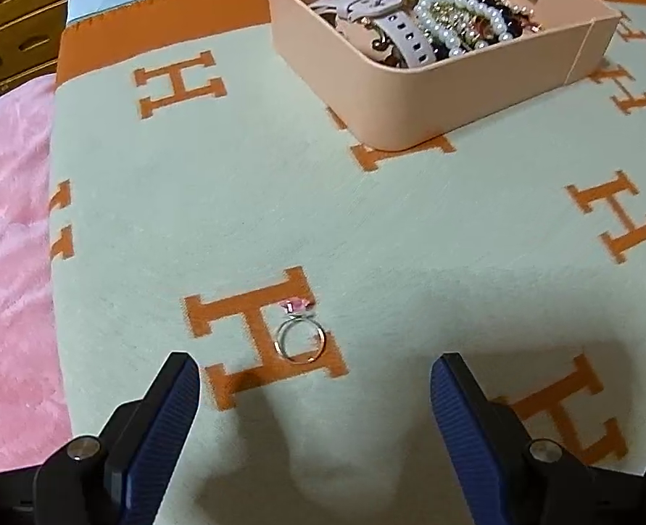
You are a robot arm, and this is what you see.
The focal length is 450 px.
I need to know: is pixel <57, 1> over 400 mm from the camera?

Yep.

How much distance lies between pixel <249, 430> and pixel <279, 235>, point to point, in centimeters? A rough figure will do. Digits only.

7

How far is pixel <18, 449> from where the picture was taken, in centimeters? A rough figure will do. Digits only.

24

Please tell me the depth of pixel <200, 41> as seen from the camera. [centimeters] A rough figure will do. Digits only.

24

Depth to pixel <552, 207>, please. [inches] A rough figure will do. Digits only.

7

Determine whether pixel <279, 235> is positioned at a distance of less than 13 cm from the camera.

Nope.

